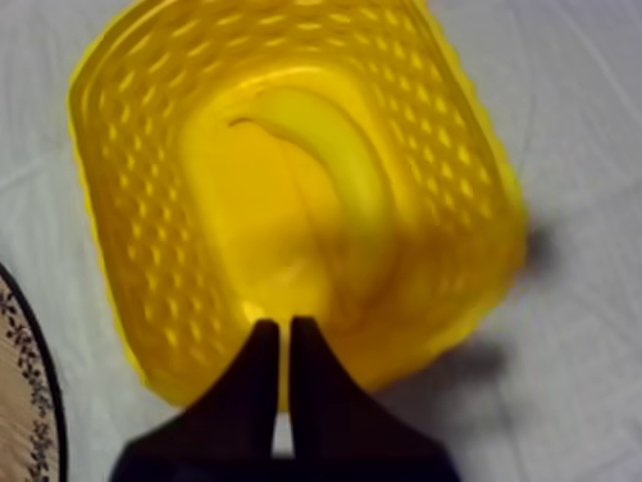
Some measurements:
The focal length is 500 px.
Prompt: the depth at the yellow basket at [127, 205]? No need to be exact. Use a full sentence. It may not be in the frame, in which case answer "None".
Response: The yellow basket at [127, 205] lies at roughly 244 millimeters from the camera.

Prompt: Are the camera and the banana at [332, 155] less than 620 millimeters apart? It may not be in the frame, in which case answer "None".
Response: Yep

